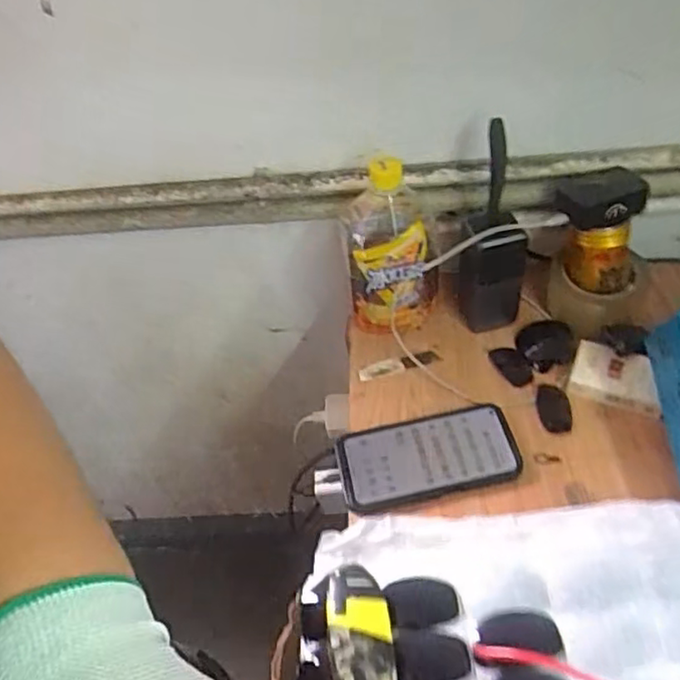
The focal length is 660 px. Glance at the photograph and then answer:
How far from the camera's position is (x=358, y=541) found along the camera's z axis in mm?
458

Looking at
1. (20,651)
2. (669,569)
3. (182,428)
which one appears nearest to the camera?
(20,651)

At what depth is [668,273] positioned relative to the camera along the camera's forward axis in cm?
76.1

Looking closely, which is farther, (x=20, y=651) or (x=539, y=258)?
(x=539, y=258)

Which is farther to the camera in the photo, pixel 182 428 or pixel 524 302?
pixel 182 428

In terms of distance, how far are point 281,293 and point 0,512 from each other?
0.597 meters

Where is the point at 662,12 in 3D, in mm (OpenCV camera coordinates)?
(287, -292, 562)

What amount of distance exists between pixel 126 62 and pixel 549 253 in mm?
488

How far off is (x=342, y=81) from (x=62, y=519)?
54.1 centimetres

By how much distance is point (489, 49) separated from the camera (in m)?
0.625

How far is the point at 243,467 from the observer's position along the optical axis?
1188mm

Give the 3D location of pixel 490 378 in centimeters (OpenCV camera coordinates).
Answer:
(16.0, 4.1, 69.0)

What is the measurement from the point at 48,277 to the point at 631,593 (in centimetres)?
69.8

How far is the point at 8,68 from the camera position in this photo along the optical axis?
638mm

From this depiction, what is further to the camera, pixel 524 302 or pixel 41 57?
pixel 524 302

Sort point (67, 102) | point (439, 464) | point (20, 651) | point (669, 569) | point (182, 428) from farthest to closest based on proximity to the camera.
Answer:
point (182, 428) > point (67, 102) > point (439, 464) > point (669, 569) > point (20, 651)

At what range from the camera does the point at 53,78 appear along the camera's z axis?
2.120ft

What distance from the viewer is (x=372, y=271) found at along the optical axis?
0.648 m

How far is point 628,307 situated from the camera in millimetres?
677

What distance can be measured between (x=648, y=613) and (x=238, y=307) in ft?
1.966

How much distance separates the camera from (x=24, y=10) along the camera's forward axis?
1.894 feet

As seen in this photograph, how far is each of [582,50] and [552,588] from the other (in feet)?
1.565

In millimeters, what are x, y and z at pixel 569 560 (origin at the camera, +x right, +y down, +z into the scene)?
(151, 145, 432)
